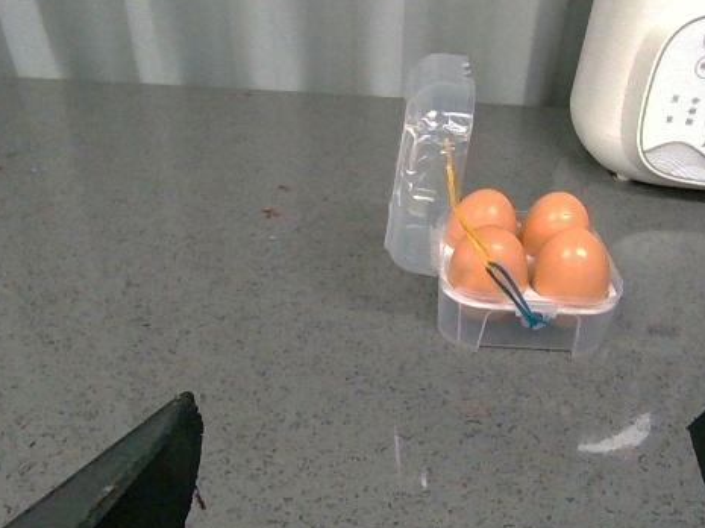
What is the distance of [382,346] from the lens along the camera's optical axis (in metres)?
0.326

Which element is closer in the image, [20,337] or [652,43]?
[20,337]

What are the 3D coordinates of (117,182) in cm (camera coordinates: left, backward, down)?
(19.4, -51.9, -6.7)

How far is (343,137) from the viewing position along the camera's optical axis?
2.105 ft

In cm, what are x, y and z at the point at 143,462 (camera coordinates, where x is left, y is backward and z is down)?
(2.8, -8.1, 2.6)

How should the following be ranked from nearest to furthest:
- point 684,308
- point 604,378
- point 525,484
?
point 525,484, point 604,378, point 684,308

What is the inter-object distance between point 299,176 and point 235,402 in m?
0.286

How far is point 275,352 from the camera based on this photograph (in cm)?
32.3

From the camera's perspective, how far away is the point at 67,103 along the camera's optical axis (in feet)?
2.377

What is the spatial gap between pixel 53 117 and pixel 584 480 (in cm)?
64.9

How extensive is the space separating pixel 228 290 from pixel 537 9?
1.717 ft

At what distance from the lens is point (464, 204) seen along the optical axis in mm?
355

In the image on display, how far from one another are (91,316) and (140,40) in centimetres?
51.4

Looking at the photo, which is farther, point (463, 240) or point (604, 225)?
point (604, 225)

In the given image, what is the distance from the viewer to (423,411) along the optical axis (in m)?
0.282

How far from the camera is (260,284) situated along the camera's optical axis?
38.2 centimetres

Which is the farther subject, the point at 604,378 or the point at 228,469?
the point at 604,378

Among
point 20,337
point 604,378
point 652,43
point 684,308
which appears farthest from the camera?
point 652,43

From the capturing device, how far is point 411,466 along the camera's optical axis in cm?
25.4

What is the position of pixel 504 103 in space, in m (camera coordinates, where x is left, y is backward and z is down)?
(-0.189, -0.749, -0.199)

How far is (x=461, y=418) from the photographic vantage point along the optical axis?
27.9 centimetres

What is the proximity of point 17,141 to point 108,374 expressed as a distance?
396mm

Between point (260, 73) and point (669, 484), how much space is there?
65.9cm
